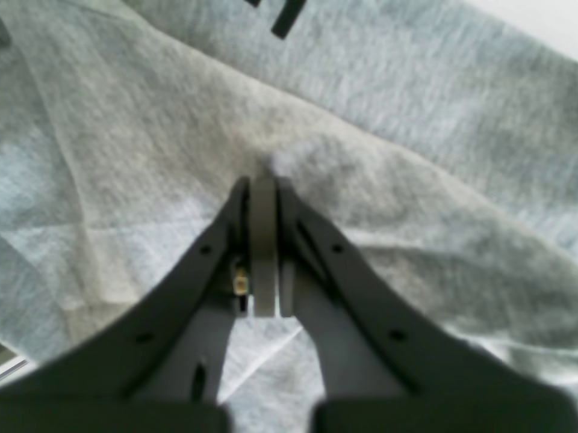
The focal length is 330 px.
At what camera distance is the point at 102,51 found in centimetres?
12.9

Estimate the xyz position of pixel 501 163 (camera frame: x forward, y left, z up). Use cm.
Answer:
(12.0, -7.4, 1.9)

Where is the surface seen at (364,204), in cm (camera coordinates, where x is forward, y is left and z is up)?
(11.8, -2.6, 0.4)

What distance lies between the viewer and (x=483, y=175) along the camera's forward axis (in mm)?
122

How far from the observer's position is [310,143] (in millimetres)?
122

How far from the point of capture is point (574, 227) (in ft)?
0.392

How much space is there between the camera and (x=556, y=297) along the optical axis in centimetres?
11.7

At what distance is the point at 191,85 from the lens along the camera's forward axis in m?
0.127

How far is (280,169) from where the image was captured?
0.420ft

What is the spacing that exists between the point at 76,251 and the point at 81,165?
3.9 centimetres

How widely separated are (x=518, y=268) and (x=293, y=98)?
3.93 inches

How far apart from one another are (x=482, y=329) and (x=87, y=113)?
17.0cm

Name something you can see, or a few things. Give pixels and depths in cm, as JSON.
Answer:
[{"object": "black letter stroke", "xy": [287, 18], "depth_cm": 11.9}]

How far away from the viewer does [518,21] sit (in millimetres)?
114

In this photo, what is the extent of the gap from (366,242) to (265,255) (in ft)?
0.139
